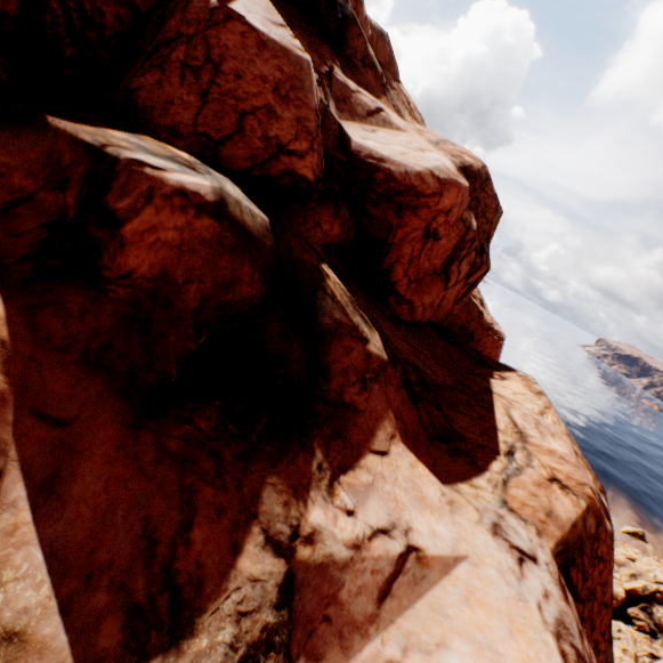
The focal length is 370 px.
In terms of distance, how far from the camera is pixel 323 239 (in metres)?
11.4

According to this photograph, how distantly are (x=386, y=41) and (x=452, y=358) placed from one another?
27531 millimetres

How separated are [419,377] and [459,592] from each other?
5565 millimetres

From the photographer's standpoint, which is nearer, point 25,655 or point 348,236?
point 25,655

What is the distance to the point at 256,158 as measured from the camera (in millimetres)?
9560

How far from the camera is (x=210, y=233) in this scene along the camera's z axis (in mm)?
6517

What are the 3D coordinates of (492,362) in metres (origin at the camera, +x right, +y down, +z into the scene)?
(7.22, 1.37, 16.15)

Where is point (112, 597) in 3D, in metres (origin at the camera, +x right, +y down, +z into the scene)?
(-2.74, 3.34, 4.65)

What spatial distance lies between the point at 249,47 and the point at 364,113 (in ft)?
21.5

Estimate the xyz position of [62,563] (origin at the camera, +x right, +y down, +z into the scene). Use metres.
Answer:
(-3.23, 2.79, 4.47)

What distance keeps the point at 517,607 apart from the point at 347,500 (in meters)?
4.19

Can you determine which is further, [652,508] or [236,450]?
[652,508]

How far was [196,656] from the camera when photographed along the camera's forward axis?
4934 mm

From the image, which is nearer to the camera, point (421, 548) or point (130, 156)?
point (130, 156)

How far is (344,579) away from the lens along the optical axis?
668 cm

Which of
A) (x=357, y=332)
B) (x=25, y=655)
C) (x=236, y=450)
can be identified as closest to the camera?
(x=25, y=655)

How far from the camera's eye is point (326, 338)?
340 inches

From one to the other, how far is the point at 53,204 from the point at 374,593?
29.1 ft

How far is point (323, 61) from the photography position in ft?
45.6

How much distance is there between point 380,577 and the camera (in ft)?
23.0

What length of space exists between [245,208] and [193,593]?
6.57 m

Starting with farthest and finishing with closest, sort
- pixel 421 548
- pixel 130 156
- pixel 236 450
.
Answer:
pixel 421 548 > pixel 236 450 > pixel 130 156

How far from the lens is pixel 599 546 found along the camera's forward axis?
10.2m
